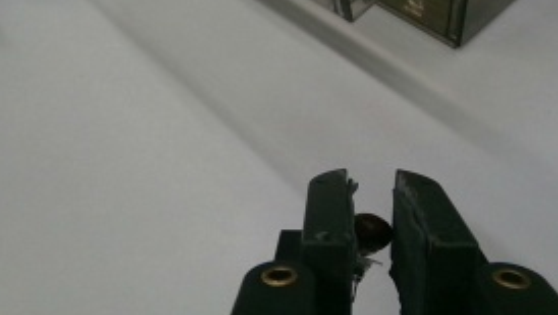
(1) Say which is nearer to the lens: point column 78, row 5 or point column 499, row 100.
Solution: point column 499, row 100
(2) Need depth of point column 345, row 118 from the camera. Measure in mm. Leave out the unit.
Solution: 214
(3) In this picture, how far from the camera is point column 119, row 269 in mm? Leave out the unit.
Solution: 201
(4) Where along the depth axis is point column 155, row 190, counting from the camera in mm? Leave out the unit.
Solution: 219
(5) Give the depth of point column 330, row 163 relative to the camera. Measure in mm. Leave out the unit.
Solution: 203
